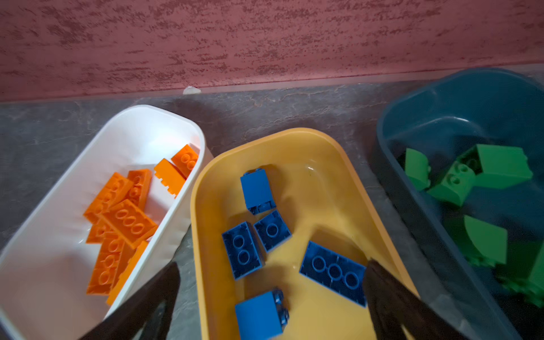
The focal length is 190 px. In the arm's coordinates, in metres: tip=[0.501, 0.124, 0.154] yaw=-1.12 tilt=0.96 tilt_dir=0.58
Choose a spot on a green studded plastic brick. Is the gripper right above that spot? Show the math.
Green studded plastic brick: at (493, 176)
Where the gripper would land: (288, 272)
Gap right in the picture ≈ 0.215 m
Gap up in the picture ≈ 0.079 m
Picture right, in the arm's axes = (cos(yaw), sin(yaw)) = (cos(-1.12), sin(-1.12)) = (0.436, -0.900)
Picture up, in the arm's axes = (-sin(yaw), cos(yaw)) = (0.900, 0.436)
Move = gap right × picture right + gap up × picture up = 0.215 × (0.436, -0.900) + 0.079 × (0.900, 0.436) = (0.165, -0.159) m
Goal = tip + move = (0.501, 0.124) + (0.165, -0.159) = (0.666, -0.035) m
Length of the move = √(0.165² + (-0.159)²) = 0.229 m
Lined up (within 0.02 m)? 0.229 ≥ 0.02, so no
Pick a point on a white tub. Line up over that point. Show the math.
White tub: at (48, 259)
Where the gripper would land: (288, 272)
Gap right in the picture ≈ -0.295 m
Gap up in the picture ≈ 0.016 m
Picture right, in the arm's axes = (cos(yaw), sin(yaw)) = (cos(-1.12), sin(-1.12)) = (0.436, -0.900)
Picture up, in the arm's axes = (-sin(yaw), cos(yaw)) = (0.900, 0.436)
Move = gap right × picture right + gap up × picture up = -0.295 × (0.436, -0.900) + 0.016 × (0.900, 0.436) = (-0.114, 0.272) m
Goal = tip + move = (0.501, 0.124) + (-0.114, 0.272) = (0.387, 0.396) m
Length of the move = √((-0.114)² + 0.272²) = 0.295 m
Lined up already (within 0.02 m)? 0.295 ≥ 0.02, so no
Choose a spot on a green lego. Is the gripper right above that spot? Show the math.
Green lego: at (456, 181)
Where the gripper would land: (288, 272)
Gap right in the picture ≈ 0.177 m
Gap up in the picture ≈ 0.075 m
Picture right, in the arm's axes = (cos(yaw), sin(yaw)) = (cos(-1.12), sin(-1.12)) = (0.436, -0.900)
Picture up, in the arm's axes = (-sin(yaw), cos(yaw)) = (0.900, 0.436)
Move = gap right × picture right + gap up × picture up = 0.177 × (0.436, -0.900) + 0.075 × (0.900, 0.436) = (0.145, -0.127) m
Goal = tip + move = (0.501, 0.124) + (0.145, -0.127) = (0.646, -0.003) m
Length of the move = √(0.145² + (-0.127)²) = 0.193 m
Lined up (within 0.02 m)? 0.193 ≥ 0.02, so no
